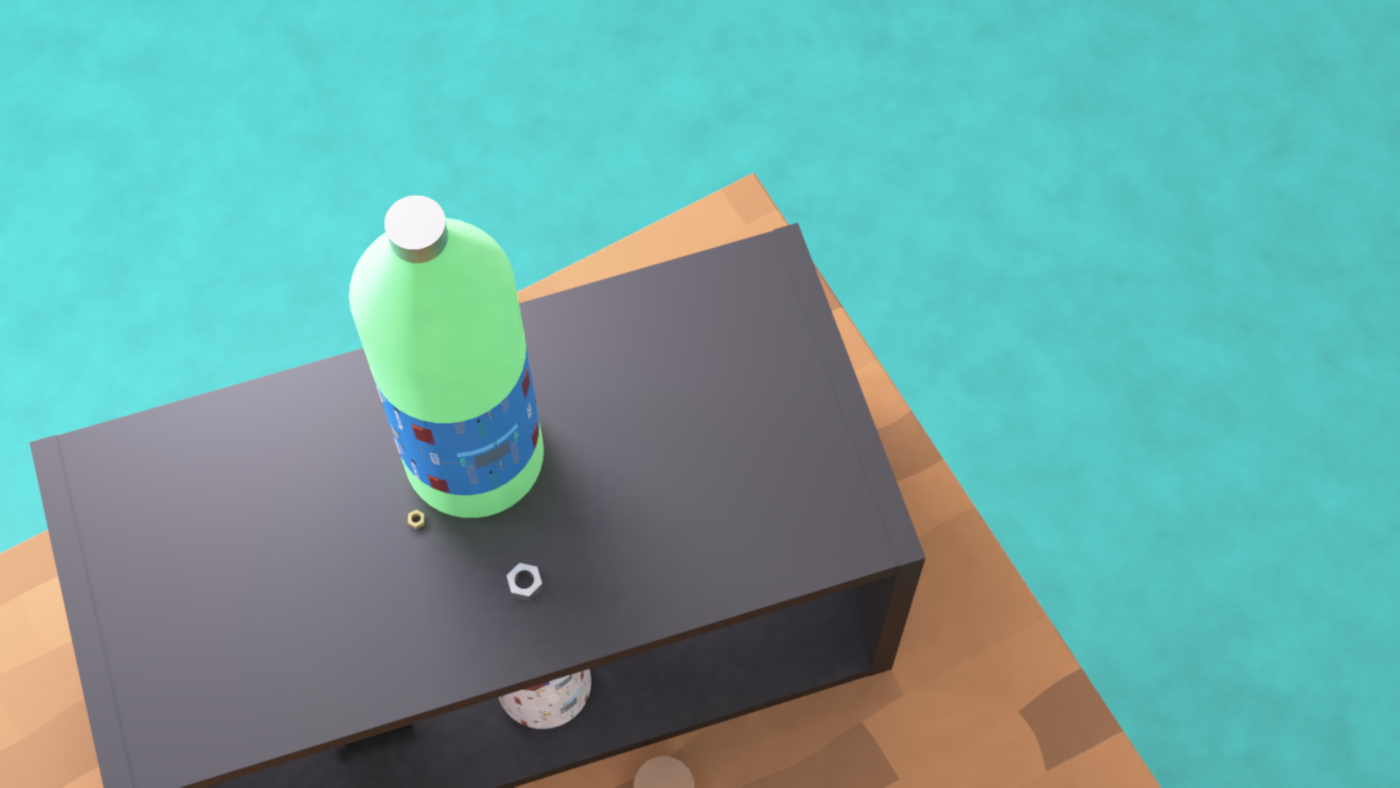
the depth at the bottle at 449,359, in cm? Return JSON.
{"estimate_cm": 113}
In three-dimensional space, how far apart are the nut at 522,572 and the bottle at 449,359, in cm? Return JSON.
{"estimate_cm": 23}
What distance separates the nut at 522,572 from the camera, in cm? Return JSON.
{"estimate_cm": 132}
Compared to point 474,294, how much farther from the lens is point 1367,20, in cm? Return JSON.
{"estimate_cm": 148}
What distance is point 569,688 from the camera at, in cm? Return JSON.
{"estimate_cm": 146}
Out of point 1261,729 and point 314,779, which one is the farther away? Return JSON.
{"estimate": "point 1261,729"}
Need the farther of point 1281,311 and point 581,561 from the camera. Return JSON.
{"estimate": "point 1281,311"}
